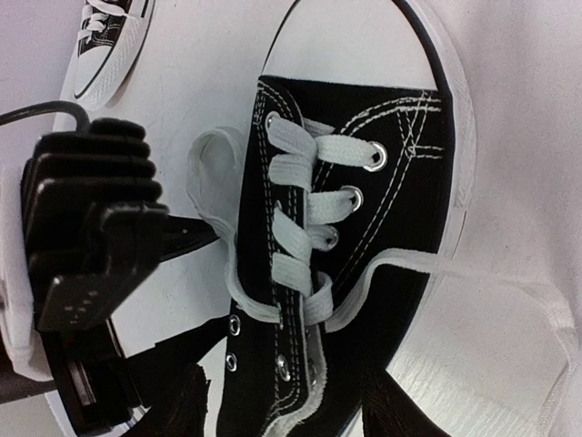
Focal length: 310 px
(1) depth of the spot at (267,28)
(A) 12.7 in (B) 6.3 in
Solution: B
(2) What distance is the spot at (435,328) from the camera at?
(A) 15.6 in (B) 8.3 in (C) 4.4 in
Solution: C
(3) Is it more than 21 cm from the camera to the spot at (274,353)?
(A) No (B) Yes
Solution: A
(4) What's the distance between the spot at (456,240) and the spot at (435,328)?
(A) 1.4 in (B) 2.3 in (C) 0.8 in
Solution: A
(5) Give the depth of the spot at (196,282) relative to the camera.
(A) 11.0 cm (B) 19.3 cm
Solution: B
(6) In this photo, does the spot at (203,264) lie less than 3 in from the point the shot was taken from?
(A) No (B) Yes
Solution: A
